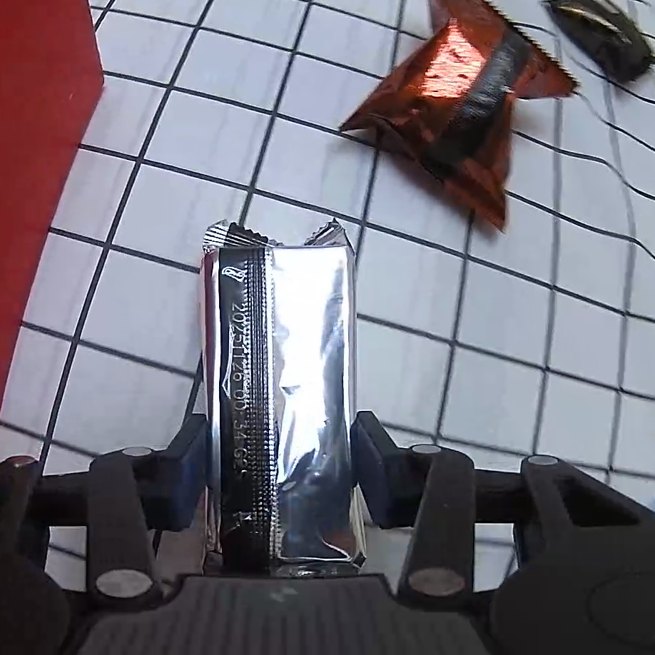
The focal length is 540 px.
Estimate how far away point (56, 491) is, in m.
0.086
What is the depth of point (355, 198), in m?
0.218
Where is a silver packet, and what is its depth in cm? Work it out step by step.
Pixel: (285, 507)
Opposite edges: (206, 399), (354, 396)
Apparent size = sqrt((354 - 206)^2 + (399 - 396)^2) = 148 px
True size ≈ 3.8 cm
Distance from the camera = focal length * true size / apparent size = 540 * 3.8 / 148 = 13.9 cm
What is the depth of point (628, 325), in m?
0.224
